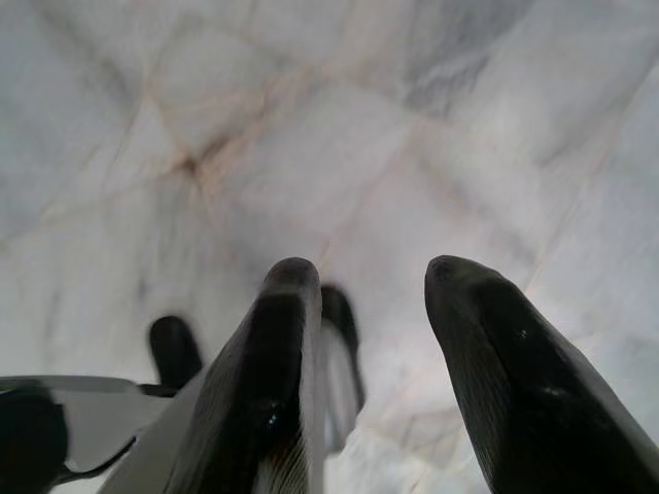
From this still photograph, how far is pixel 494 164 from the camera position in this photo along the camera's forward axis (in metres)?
0.621

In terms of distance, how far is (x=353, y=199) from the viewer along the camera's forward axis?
64.3 centimetres

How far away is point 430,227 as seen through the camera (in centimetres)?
63.0

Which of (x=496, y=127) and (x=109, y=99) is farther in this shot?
(x=109, y=99)

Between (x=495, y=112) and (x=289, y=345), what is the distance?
64.8cm

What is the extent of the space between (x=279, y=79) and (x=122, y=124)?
10.80 inches

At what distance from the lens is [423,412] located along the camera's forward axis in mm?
632

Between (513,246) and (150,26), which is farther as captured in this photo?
(150,26)

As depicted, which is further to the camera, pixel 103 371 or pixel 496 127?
pixel 103 371

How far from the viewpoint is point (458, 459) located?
627 mm

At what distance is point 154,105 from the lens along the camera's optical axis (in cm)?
67.9

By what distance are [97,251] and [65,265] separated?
6.3cm

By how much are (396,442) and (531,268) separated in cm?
33.3

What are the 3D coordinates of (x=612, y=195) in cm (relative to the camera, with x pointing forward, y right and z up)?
(60.6, 41.0, 7.2)

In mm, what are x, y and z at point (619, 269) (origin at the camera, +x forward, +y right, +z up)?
(605, 419, -36)

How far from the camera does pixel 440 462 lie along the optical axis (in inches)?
24.79

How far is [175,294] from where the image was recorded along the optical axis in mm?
673

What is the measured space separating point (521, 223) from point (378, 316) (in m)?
0.254

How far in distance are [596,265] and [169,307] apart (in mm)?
658

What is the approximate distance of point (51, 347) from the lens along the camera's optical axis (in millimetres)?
699

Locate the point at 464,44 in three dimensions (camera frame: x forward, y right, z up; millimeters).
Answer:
(625, 201, 301)
